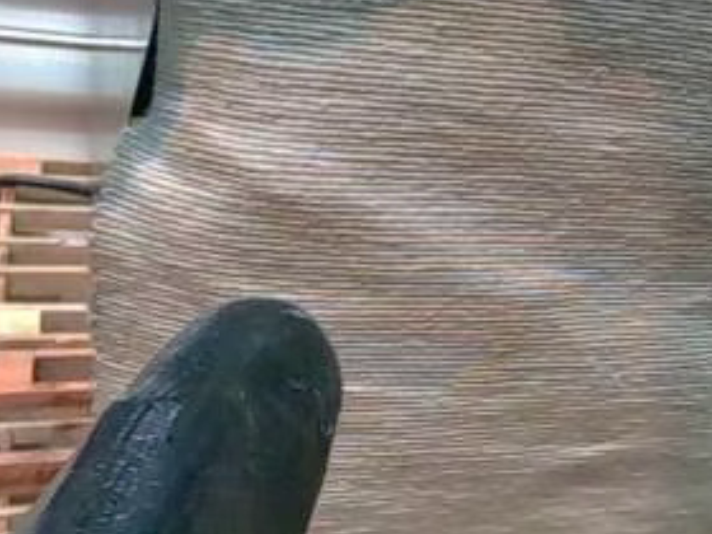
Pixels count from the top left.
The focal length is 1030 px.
[request] Work out how far the spot at pixel column 634, row 390 is from the spot at pixel column 316, row 148. Measure in metres.
[reply] ~0.10 m
[request] Give the depth of the spot at pixel column 581, row 80 relative to the camera. Measure in metres.
[reply] ~0.21 m
[request] Find the distance between the spot at pixel column 344, row 1 and the camera. Measure in metres.
[reply] ~0.19 m
[request] What's the z-distance of the spot at pixel column 148, row 130 from the camera (metres)?
[reply] ~0.21 m
